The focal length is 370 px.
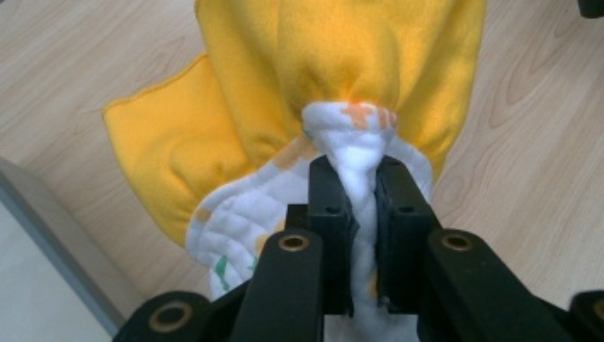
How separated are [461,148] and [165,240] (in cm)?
23.9

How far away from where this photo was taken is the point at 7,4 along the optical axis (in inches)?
14.97

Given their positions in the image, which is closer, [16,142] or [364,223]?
[364,223]

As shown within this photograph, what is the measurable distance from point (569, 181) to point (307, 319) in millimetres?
298

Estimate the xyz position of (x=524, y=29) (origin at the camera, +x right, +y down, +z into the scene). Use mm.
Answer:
(203, -129, 323)

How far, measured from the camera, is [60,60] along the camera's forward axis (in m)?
0.350

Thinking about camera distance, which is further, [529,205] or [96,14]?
[96,14]

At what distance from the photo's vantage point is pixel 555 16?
0.326 meters

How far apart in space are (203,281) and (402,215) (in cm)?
22.4

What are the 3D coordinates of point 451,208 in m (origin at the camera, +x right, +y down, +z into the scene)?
(0.112, 0.028, 0.271)

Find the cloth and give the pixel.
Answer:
[342,70]

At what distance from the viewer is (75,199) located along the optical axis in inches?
11.76

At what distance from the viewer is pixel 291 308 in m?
0.057

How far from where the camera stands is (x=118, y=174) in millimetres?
303

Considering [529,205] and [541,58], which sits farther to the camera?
[541,58]

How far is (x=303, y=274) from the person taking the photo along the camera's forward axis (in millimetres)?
64

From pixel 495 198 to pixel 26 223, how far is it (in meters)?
0.300

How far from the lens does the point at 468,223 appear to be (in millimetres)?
266
